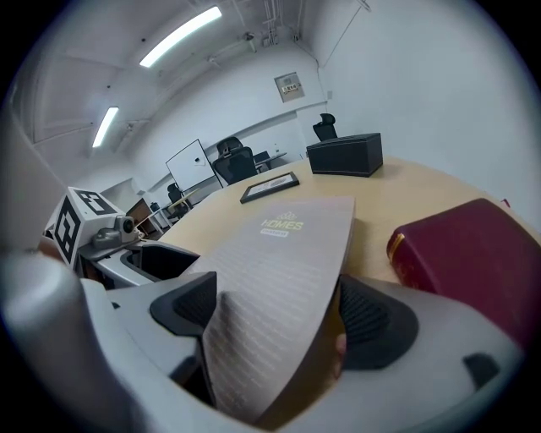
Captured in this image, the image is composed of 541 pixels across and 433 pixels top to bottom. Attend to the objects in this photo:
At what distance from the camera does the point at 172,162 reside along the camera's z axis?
251.8 cm

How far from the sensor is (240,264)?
0.344 ft

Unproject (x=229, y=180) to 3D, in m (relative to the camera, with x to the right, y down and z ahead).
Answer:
(-0.573, -0.399, 1.542)

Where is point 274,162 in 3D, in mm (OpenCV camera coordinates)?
(-6, -1088, 2711)

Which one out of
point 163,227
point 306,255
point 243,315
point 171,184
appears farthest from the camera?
point 163,227

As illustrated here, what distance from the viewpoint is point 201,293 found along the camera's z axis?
0.061 metres

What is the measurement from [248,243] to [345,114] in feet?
8.615

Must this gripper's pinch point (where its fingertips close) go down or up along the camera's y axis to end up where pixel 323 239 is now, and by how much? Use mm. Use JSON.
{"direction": "up", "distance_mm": 30}

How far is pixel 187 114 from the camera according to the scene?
2.121 metres

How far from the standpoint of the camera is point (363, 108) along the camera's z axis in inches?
47.20

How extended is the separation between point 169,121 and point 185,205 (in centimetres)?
221.3

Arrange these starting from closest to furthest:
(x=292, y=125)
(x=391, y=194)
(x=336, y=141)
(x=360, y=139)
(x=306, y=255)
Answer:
1. (x=306, y=255)
2. (x=391, y=194)
3. (x=360, y=139)
4. (x=336, y=141)
5. (x=292, y=125)

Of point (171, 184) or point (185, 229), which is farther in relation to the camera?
point (171, 184)

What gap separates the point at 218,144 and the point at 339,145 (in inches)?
59.06

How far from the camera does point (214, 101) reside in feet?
6.591

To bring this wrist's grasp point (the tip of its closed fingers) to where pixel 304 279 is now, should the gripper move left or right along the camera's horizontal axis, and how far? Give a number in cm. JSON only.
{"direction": "right", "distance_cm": 2.7}

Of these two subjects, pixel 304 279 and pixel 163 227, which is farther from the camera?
pixel 163 227

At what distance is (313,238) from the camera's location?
10.4 cm

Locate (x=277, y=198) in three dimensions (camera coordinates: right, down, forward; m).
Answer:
(0.009, -0.038, 0.357)

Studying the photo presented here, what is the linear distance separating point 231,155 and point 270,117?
1550mm

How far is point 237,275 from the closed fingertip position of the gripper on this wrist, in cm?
2.5

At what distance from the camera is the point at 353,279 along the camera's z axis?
0.205 feet

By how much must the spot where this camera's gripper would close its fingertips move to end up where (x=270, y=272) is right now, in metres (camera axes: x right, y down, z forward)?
(0.004, -0.007, -0.015)

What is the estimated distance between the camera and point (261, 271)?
0.310ft

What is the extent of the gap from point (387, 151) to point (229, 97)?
2.910 meters

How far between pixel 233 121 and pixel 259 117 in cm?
55.4

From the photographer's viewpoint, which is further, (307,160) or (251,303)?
(307,160)
